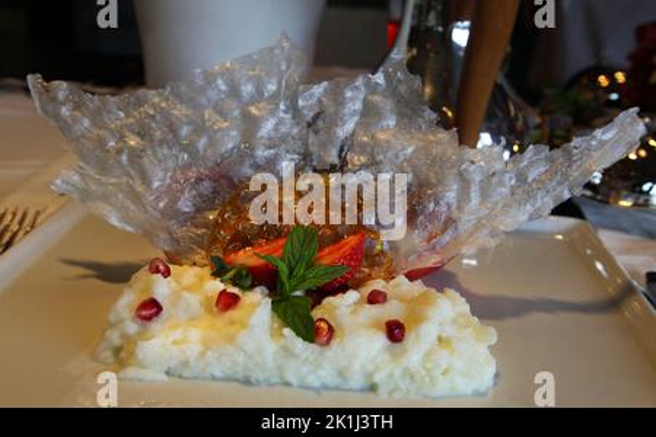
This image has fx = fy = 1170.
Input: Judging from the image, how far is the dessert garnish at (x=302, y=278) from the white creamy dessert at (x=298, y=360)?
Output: Roughly 3.0 cm.
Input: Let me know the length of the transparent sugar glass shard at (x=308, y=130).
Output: Roughly 20.5 cm.
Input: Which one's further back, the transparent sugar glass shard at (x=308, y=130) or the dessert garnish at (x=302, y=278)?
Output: The transparent sugar glass shard.
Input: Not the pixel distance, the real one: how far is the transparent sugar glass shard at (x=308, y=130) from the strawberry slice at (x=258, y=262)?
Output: Roughly 7.5 cm.
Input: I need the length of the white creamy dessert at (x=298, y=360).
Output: Roughly 11.0 cm.
